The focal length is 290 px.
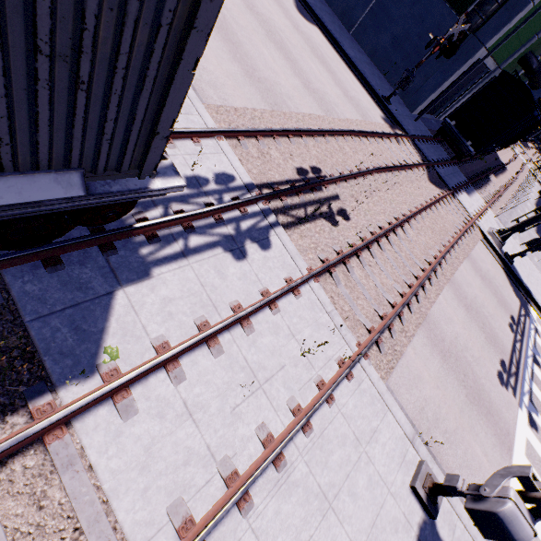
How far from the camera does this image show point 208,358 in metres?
4.79

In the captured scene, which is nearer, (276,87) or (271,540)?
(271,540)

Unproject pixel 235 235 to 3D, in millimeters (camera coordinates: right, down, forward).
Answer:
(-765, -759, 6362)

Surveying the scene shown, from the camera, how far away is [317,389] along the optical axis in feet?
18.8

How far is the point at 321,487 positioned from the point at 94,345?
4200 mm

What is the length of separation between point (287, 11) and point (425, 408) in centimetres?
2118

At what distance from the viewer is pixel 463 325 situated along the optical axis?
11.1m

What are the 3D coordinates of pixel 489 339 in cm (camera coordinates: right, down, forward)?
(858, 271, 1183)

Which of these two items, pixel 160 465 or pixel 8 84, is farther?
pixel 160 465

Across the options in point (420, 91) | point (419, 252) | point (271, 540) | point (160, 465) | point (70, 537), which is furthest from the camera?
point (420, 91)

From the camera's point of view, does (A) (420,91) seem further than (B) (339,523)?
Yes

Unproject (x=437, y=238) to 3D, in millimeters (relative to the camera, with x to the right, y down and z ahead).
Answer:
(7367, -1431, 13252)

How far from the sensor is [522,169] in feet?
150

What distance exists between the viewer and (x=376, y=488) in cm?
547

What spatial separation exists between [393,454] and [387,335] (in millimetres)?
2815

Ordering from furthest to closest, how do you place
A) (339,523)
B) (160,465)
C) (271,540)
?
(339,523)
(271,540)
(160,465)

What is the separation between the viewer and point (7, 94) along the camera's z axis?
2.15 meters

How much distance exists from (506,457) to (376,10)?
89.0 ft

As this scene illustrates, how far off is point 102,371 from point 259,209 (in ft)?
15.8

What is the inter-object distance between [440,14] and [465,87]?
7.68m

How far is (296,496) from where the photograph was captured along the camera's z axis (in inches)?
181

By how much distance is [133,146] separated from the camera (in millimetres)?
3291

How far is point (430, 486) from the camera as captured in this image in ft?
19.5
